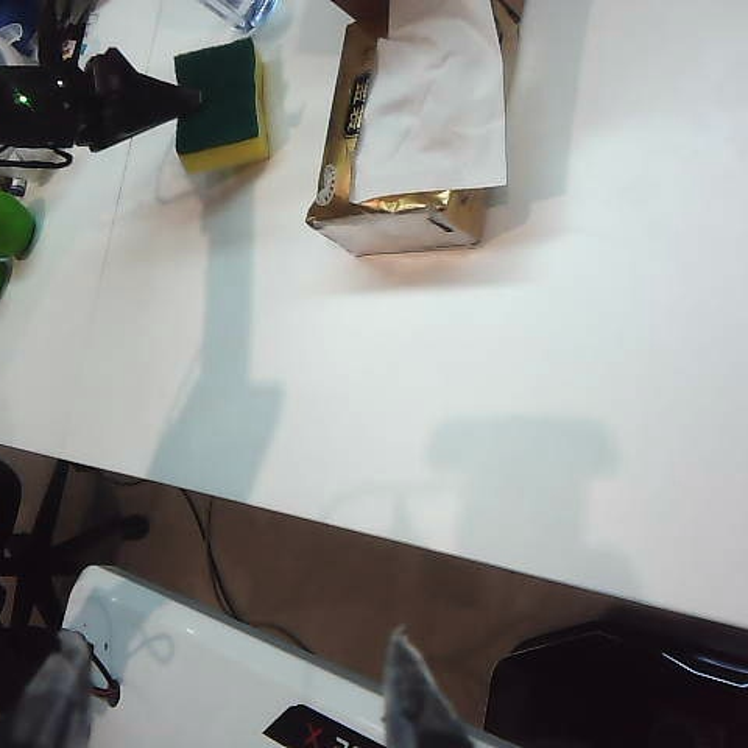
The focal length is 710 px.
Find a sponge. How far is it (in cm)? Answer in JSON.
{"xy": [222, 136], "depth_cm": 57.5}
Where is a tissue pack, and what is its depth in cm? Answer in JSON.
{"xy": [415, 222], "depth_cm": 39.9}
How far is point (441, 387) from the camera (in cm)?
41.0
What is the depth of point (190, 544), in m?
1.753
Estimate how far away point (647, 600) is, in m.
0.311
